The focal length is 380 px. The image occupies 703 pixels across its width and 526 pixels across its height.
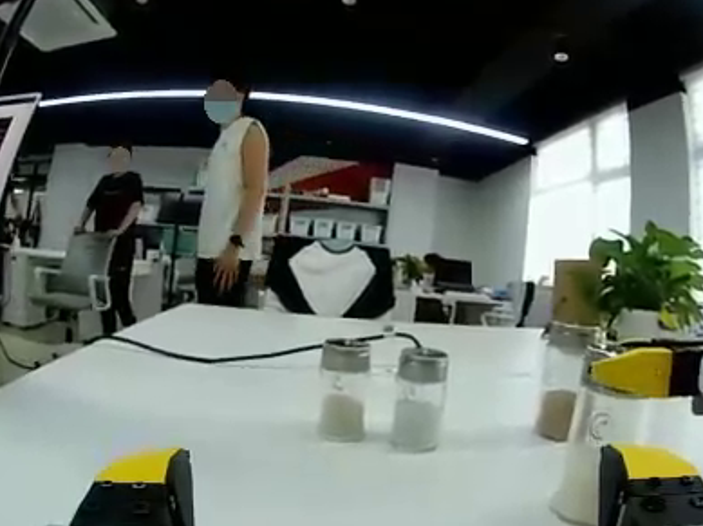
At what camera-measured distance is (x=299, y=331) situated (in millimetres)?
867

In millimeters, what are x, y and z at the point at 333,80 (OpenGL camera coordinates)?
(-224, 1838, -3531)

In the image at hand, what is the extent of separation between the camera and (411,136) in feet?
15.801

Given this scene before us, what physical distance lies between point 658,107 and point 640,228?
3.428 ft

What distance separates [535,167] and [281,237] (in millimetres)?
3775

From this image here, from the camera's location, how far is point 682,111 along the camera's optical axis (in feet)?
6.114

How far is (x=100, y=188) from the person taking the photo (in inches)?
98.16

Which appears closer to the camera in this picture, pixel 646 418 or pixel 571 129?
pixel 646 418

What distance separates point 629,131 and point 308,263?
296.9 centimetres

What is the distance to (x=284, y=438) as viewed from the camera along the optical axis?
1.033 feet

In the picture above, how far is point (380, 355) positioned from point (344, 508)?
49.2 cm

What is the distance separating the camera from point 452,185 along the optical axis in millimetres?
5259

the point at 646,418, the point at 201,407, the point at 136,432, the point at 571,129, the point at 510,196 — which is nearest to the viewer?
the point at 646,418

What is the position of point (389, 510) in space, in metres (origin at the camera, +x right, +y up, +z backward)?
(0.021, -0.164, -0.213)

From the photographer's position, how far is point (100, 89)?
338.8 centimetres

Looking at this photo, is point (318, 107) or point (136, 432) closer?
point (136, 432)

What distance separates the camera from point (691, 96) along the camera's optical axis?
70.03 inches

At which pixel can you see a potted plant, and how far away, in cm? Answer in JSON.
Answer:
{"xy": [649, 281], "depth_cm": 70.6}
